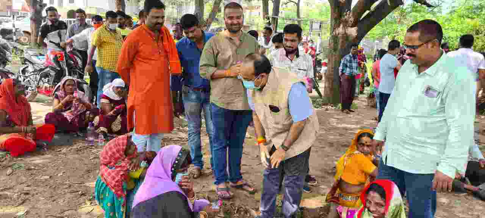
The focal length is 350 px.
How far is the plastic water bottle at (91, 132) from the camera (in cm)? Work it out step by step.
Endpoints: (91, 122), (89, 145)
Real size: about 34.9 cm
Size in the image = sqrt((91 - 89)^2 + (145 - 122)^2) = 23 px
Distance from the camera = focal length * real size / size in the image = 350 * 34.9 / 23 = 531.1 cm
